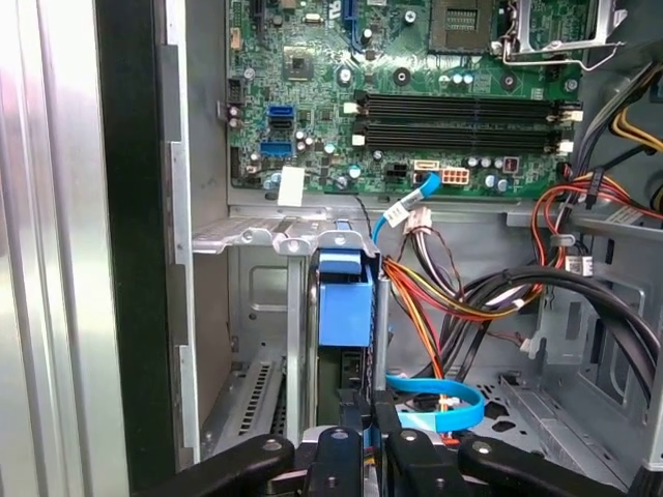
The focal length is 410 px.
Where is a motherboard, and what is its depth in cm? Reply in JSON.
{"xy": [376, 95], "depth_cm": 28.0}
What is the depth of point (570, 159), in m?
0.294
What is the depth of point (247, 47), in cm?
27.9
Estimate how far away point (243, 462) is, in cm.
9.9
